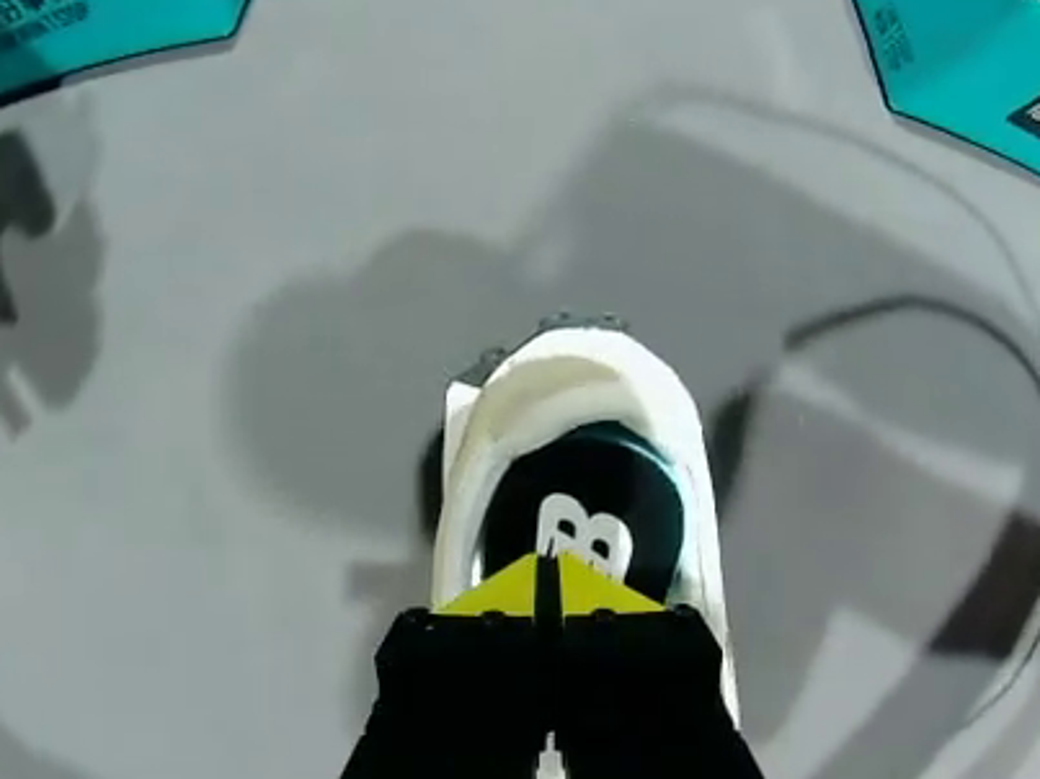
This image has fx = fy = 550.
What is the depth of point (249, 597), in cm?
20.8
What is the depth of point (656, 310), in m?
0.243
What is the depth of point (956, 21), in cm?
19.4
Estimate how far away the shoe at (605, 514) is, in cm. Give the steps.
Physical size ≈ 7.6 cm
Opposite edges: (442, 504), (715, 522)
Size in the image = √((715 − 442)² + (522 − 504)²) = 274 px
Distance from the camera = focal length × physical size ÷ size in the image = 550 × 7.6 ÷ 274 = 15.3 cm
